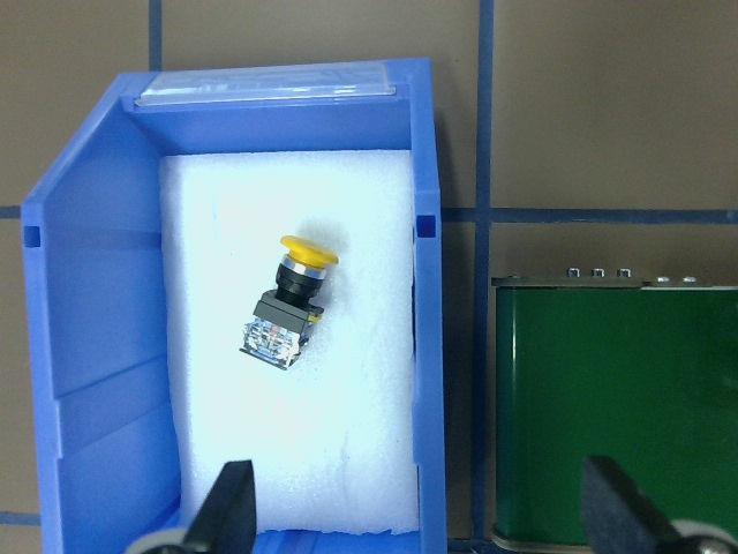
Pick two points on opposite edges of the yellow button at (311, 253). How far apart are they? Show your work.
Real span: about 3.5 cm
Edges: (282, 243), (336, 263)
Span in pixels = sqrt((336 - 282)^2 + (263 - 243)^2) = 58 px
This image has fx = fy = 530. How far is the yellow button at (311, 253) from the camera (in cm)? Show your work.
Depth = focal length * real span / span in pixels = 530 * 3.5 / 58 = 32.0 cm
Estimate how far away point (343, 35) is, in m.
0.376
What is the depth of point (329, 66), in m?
0.328
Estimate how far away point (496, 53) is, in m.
0.367
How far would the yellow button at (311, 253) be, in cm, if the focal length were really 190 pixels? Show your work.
Depth = focal length * real span / span in pixels = 190 * 3.5 / 58 = 11.5 cm
